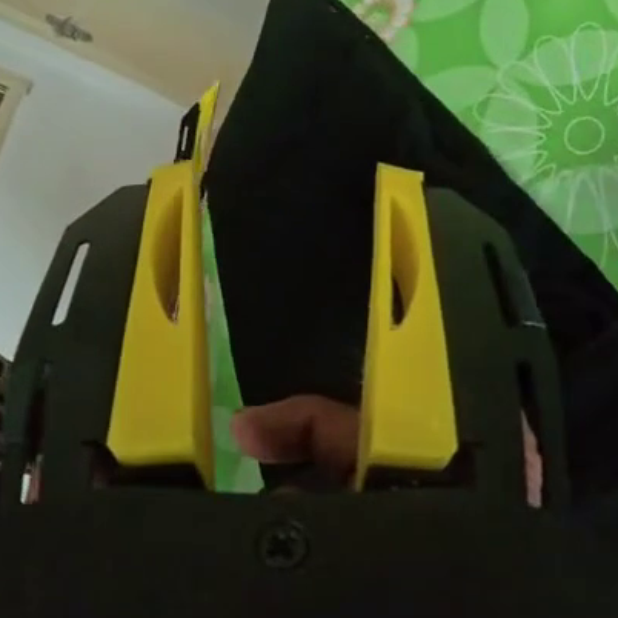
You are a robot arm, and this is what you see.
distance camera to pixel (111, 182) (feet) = 6
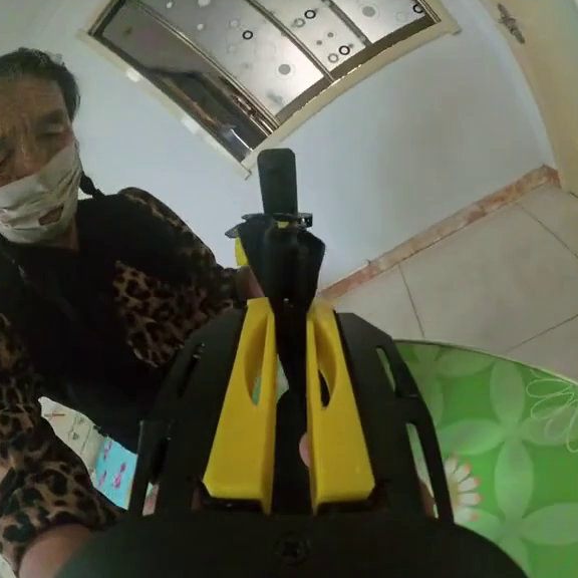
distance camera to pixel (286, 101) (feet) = 5
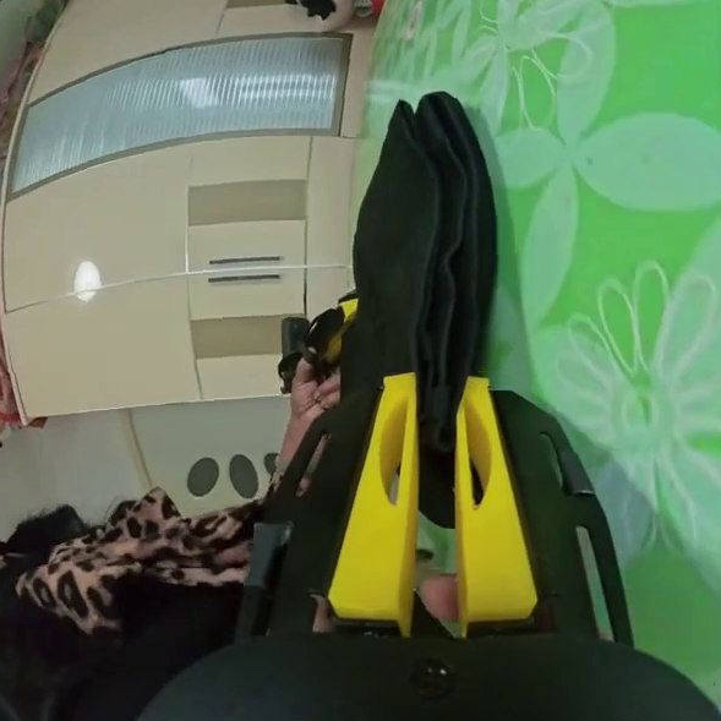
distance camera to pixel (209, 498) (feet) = 7
